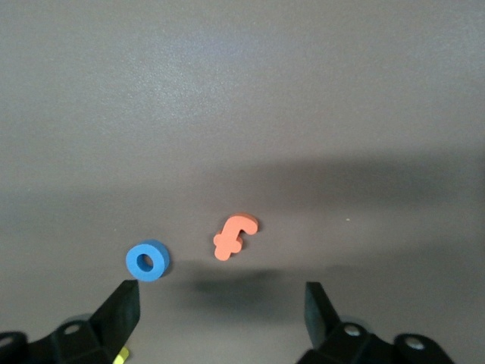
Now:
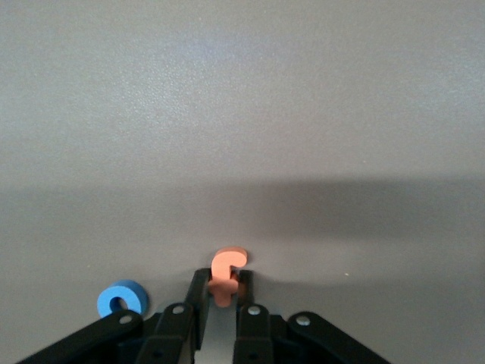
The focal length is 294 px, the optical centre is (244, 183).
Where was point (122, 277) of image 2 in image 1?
[146, 237]
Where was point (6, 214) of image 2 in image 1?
[40, 189]
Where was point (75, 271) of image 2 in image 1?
[104, 235]
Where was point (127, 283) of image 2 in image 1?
[151, 242]
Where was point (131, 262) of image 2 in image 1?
[152, 223]
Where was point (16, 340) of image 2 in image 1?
[61, 298]
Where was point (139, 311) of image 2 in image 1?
[163, 267]
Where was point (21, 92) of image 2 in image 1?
[41, 77]
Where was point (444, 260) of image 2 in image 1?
[437, 199]
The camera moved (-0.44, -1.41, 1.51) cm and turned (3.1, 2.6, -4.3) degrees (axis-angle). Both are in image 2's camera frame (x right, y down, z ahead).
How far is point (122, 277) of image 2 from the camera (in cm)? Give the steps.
Match in image 1: (146, 237)
Lens distortion: small
Without the rotation = (146, 237) rotated by (-3.1, -2.6, 4.3) degrees = (125, 246)
Parallax in y = 246 - 277 = -31 px
Pixels from centre = 246 - 183 = 63 px
Depth = (focal length * move down - pixels from centre * move ahead) / parallax = (294 * (-1.41) - 63 * 1.51) / (-31) = (-414.54 - 95.13) / (-31) = -509.67 / (-31) = 16.4 cm
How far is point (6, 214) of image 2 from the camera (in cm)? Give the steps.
Match in image 1: (40, 189)
Lens distortion: small
Without the rotation = (40, 189) rotated by (-3.1, -2.6, 4.3) degrees = (19, 189)
Parallax in y = 189 - 214 = -25 px
Pixels from centre = 189 - 183 = 6 px
Depth = (focal length * move down - pixels from centre * move ahead) / parallax = (294 * (-1.41) - 6 * 1.51) / (-25) = (-414.54 - 9.06) / (-25) = -423.6 / (-25) = 16.9 cm
